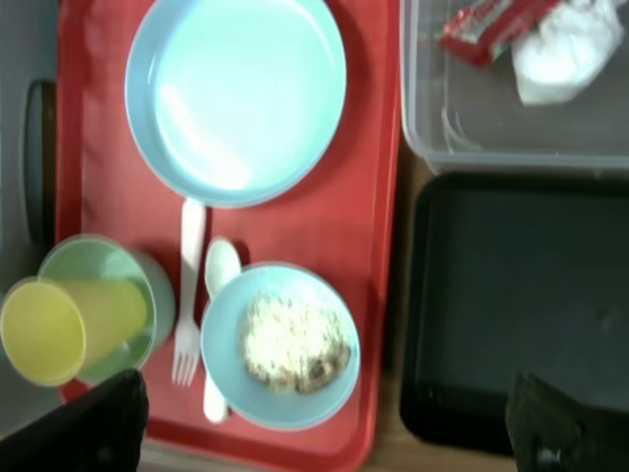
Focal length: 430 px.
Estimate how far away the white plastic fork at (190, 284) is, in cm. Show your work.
True size ≈ 16.2 cm
Edge pixels: (184, 386), (195, 201)
Apparent size = sqrt((195 - 184)^2 + (386 - 201)^2) = 185 px
Depth = focal length * true size / apparent size = 430 * 16.2 / 185 = 37.7 cm
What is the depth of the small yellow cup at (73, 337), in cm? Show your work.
True size ≈ 6.7 cm
Edge pixels: (73, 281), (73, 376)
Apparent size = 376 - 281 = 95 px
Depth = focal length * true size / apparent size = 430 * 6.7 / 95 = 30.3 cm
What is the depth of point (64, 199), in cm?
38.2
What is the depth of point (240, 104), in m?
0.340
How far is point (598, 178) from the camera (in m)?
0.281
